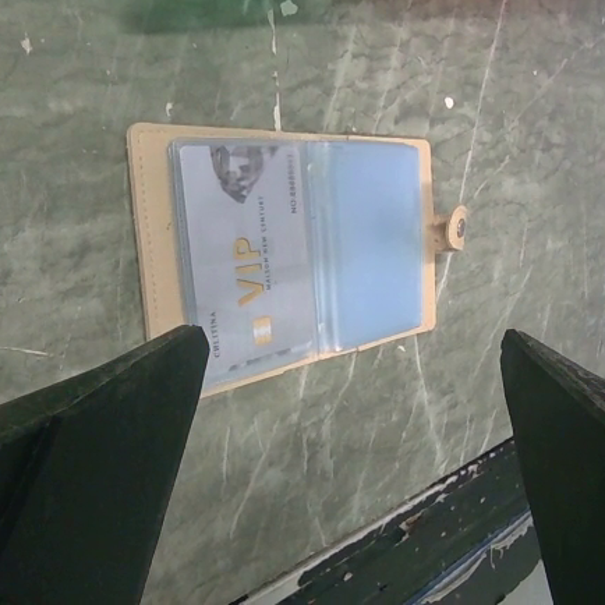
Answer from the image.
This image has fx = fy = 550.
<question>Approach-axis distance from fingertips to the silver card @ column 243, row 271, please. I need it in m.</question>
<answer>0.064</answer>
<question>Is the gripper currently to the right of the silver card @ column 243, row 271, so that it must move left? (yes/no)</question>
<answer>yes</answer>
